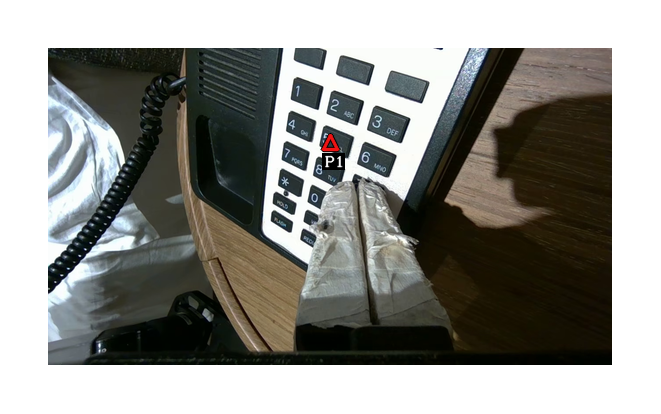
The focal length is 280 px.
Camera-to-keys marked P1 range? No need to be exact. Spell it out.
twelve centimetres
